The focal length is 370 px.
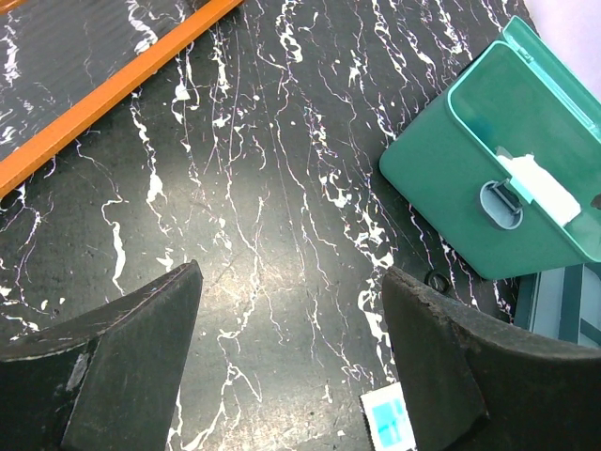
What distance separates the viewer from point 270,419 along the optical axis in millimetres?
307

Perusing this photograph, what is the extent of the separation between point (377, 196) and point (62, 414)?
0.39m

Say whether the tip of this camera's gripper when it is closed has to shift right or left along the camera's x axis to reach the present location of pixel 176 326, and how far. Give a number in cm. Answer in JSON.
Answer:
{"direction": "left", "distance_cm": 3.7}

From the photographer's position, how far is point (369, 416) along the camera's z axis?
13.18 inches

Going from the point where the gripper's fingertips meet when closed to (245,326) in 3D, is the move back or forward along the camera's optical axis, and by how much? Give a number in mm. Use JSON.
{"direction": "forward", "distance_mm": 174}

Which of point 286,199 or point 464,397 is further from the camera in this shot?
point 286,199

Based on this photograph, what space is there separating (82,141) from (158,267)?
132 mm

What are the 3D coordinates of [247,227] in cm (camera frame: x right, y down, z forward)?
(-4.4, 0.0, 35.4)

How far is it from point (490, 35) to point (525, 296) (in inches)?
18.01

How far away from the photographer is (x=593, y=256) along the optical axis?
34.0 centimetres

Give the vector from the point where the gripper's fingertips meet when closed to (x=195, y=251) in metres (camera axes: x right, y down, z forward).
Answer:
(-0.086, 0.002, 0.179)

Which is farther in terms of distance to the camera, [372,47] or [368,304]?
[372,47]

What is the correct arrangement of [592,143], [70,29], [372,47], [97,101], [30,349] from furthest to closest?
1. [372,47]
2. [592,143]
3. [70,29]
4. [97,101]
5. [30,349]

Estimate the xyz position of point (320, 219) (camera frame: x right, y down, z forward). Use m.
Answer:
(0.028, -0.009, 0.386)

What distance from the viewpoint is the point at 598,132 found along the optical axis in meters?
0.50

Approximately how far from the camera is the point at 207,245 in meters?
0.33

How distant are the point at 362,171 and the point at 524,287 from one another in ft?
0.82

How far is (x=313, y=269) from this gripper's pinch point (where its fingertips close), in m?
0.22

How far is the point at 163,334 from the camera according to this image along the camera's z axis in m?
0.11

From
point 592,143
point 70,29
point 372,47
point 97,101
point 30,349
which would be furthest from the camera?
point 372,47

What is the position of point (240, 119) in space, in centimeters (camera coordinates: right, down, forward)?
(-5.6, -11.5, 38.9)

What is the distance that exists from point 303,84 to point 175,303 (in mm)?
376

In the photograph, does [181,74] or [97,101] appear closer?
[97,101]

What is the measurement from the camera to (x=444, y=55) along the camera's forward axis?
558 millimetres

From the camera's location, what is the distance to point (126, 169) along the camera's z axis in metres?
0.33

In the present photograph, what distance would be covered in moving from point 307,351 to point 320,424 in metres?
0.06

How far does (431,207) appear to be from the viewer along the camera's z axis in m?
0.41
